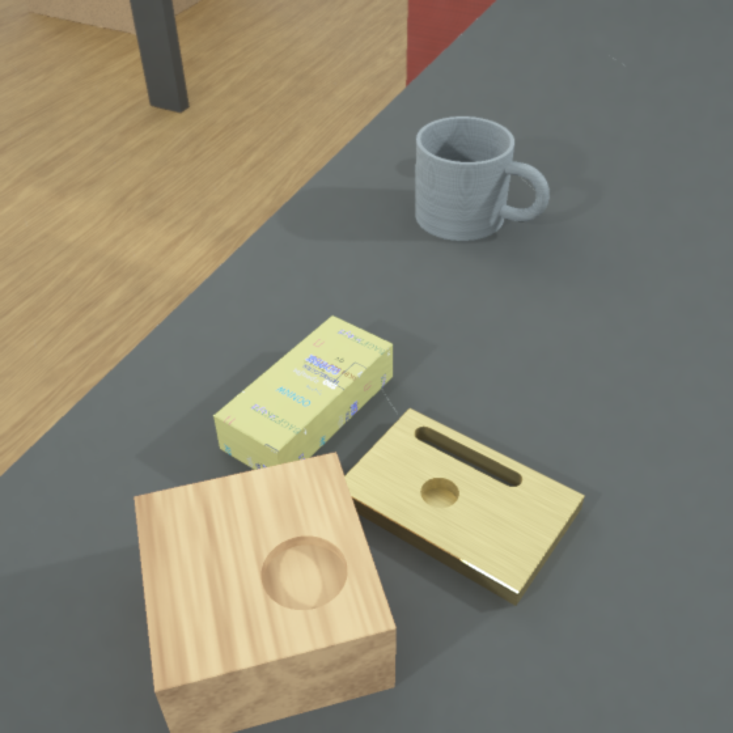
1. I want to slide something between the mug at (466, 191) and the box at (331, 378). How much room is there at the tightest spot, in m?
about 0.155 meters
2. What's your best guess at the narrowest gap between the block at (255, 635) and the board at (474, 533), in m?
about 0.007 meters
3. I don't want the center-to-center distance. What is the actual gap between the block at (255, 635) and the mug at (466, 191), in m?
about 0.282 meters
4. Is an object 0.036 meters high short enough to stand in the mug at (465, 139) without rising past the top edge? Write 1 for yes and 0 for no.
1
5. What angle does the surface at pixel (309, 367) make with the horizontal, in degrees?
about 0 deg
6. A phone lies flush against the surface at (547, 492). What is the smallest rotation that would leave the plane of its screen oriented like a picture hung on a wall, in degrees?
about 90 deg
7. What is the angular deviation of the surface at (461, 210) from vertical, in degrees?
about 1 deg
